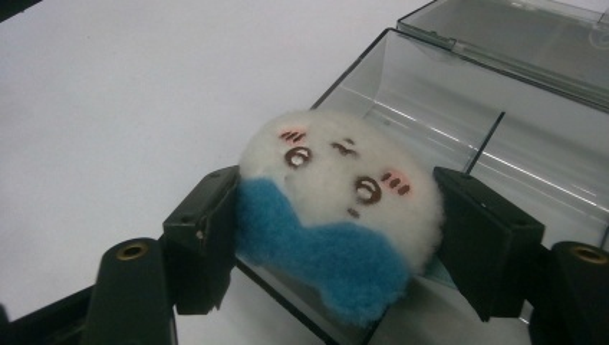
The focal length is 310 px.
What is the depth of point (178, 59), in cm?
22.0
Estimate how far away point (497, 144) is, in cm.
14.9
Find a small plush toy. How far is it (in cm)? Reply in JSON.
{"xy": [339, 204], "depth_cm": 6.7}
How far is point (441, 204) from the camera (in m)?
0.082
